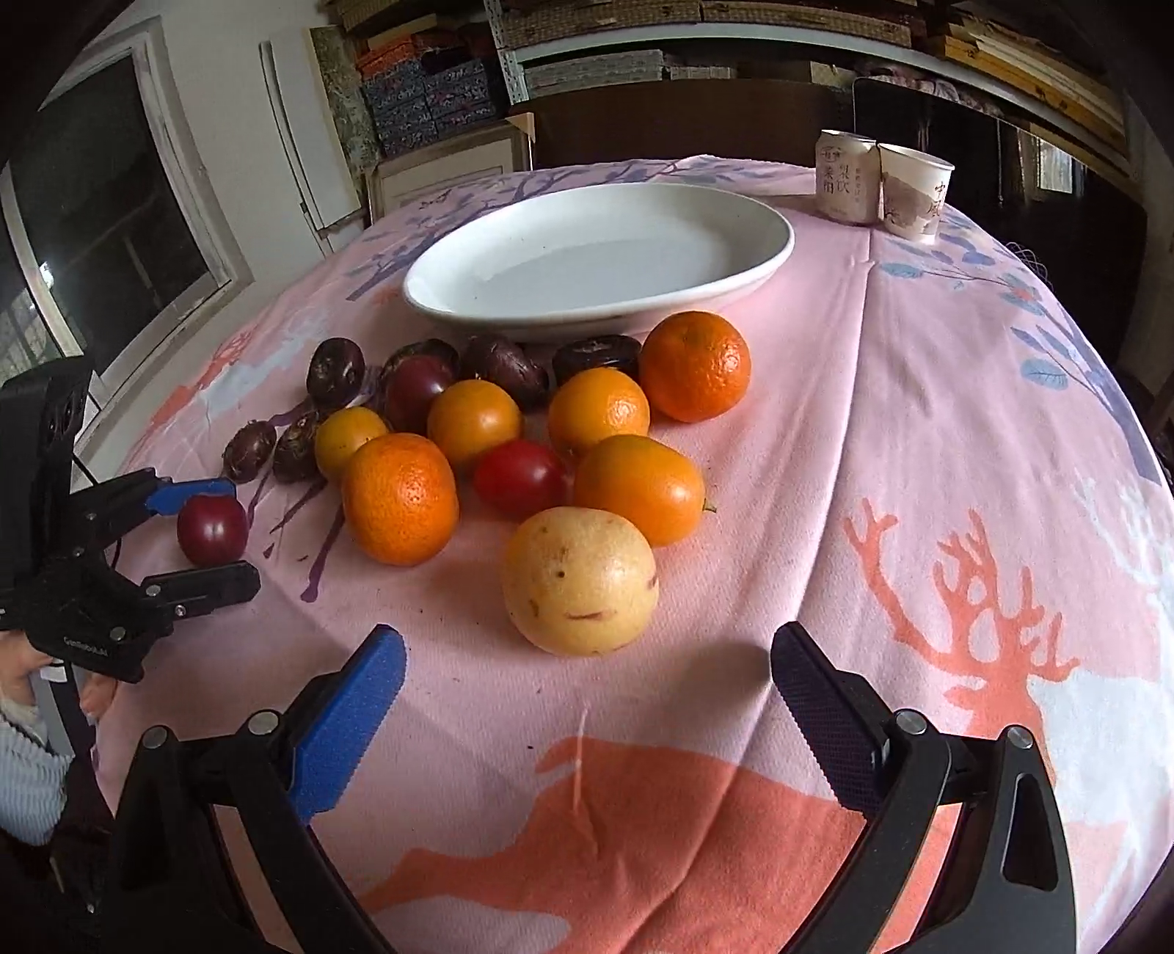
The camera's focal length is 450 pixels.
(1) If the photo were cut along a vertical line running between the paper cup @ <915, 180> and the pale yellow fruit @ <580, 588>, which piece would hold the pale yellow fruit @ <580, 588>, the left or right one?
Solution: left
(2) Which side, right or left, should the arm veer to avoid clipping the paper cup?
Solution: left
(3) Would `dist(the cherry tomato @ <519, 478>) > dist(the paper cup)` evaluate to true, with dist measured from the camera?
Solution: no
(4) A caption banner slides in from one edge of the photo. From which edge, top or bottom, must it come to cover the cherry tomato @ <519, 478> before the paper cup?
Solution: bottom
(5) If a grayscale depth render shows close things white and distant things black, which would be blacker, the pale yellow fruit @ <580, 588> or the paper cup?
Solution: the paper cup
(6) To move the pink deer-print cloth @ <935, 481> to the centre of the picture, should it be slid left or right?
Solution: left
